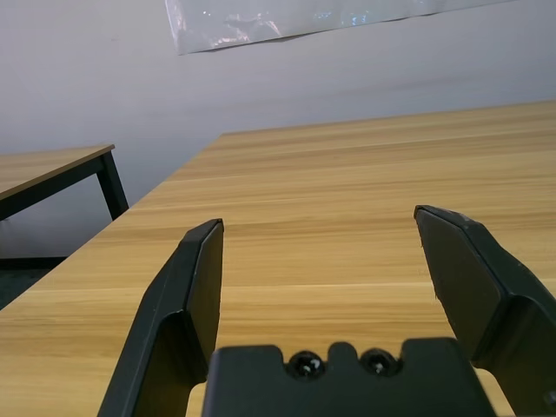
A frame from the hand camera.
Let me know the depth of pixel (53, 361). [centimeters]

25.9 centimeters

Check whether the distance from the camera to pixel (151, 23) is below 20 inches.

no

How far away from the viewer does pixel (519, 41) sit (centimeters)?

95.8 centimeters

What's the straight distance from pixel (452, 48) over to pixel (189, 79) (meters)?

0.851 meters

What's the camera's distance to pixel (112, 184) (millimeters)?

898 millimeters

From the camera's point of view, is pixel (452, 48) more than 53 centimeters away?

yes

